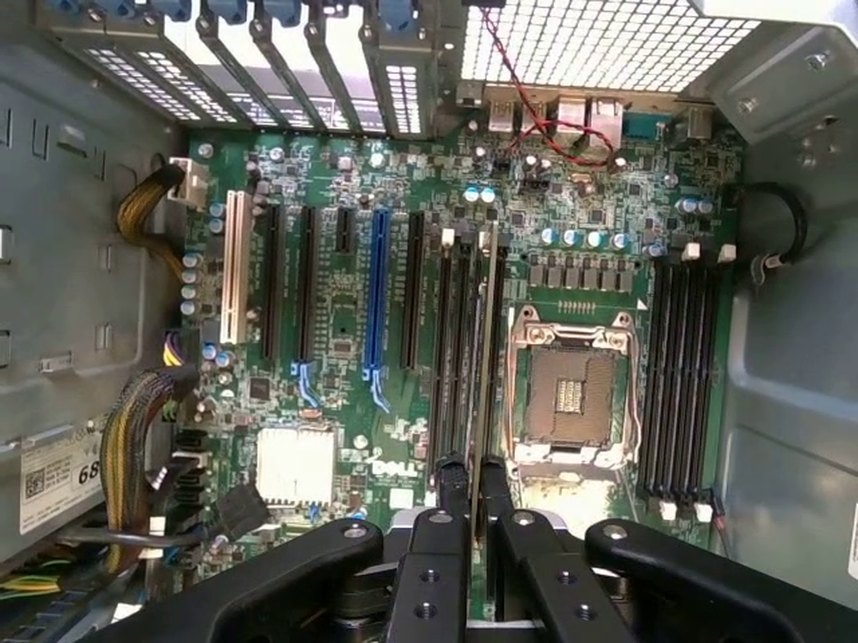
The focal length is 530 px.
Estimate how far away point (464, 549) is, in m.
0.10
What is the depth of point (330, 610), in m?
0.10
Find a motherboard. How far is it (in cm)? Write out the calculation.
Location: (400, 304)
Edges: (199, 354), (727, 333)
Size in the image = sqrt((727 - 199)**2 + (354 - 333)**2) = 528 px
Actual size ~ 30.7 cm
Distance = focal length * actual size / size in the image = 530 * 30.7 / 528 = 30.8 cm
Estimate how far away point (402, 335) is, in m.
0.30
